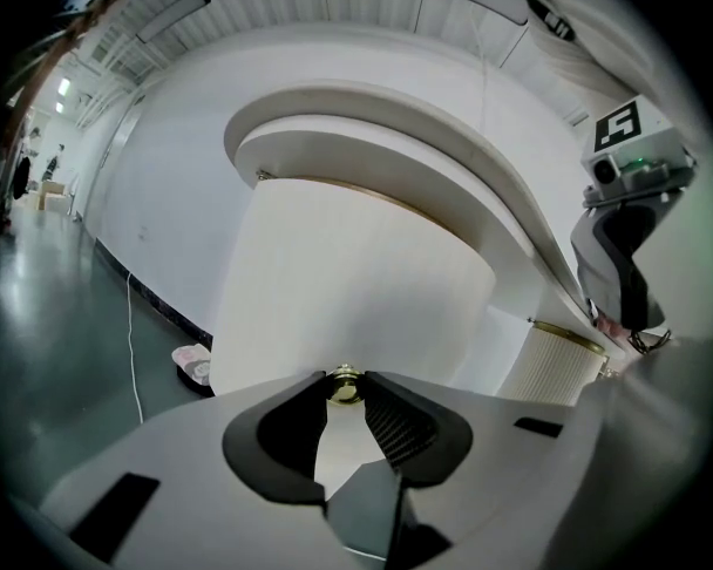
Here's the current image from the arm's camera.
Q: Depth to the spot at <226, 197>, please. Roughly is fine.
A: 69 centimeters
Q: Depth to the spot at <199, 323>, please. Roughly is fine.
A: 72 centimeters
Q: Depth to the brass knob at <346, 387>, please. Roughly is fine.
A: 10 centimeters
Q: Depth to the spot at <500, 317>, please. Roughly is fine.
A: 70 centimeters
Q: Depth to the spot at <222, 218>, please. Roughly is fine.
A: 69 centimeters
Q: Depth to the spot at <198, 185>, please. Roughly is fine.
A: 68 centimeters
